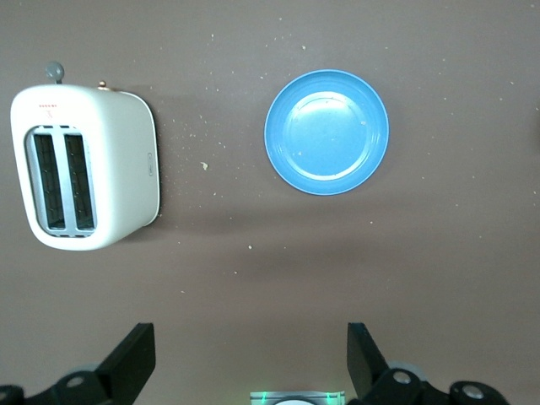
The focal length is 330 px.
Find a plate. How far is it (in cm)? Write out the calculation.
Position in the image: (326, 130)
Edges: (264, 132), (388, 132)
Size in the image = 388 - 264 = 124 px
Physical size ≈ 19.8 cm
Distance from the camera = focal length * physical size / size in the image = 330 * 19.8 / 124 = 52.7 cm
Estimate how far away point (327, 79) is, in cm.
51.4
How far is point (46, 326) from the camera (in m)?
0.673
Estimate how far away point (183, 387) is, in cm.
68.8
